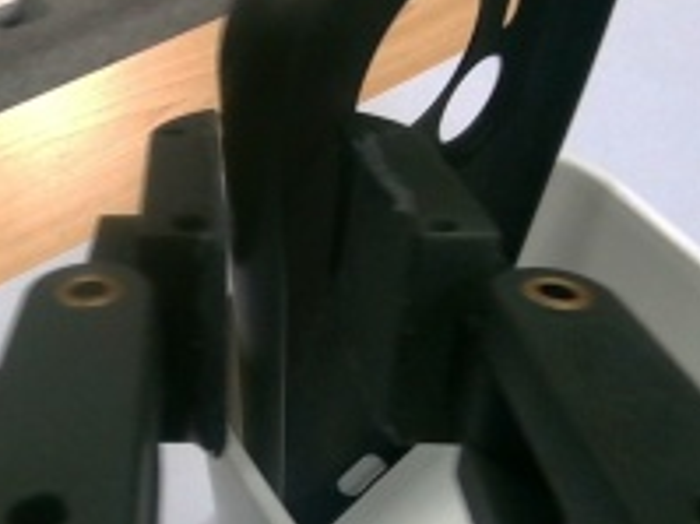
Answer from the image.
Operator: depth check: point x=596, y=131 vs the tray at x=624, y=247, which is farther
Options: the tray at x=624, y=247 | point x=596, y=131
Robot: point x=596, y=131
Operator: distance camera point x=392, y=93
Options: 119.8 centimeters | 61.0 centimeters | 235.3 centimeters | 31.1 centimeters
Robot: 31.1 centimeters
Operator: From where this photo was taken, how far away is point x=153, y=54?
Options: 20.3 centimeters | 34.2 centimeters
Robot: 34.2 centimeters
Operator: What is the true 3D distance from point x=153, y=54 to the tray at x=624, y=247?
Options: 93.0 centimeters | 48.0 centimeters | 180.2 centimeters | 24.8 centimeters
Robot: 24.8 centimeters
Operator: Find the distance between point x=68, y=131 and the camera.
Options: 14.1 centimeters | 30.8 centimeters
Robot: 30.8 centimeters
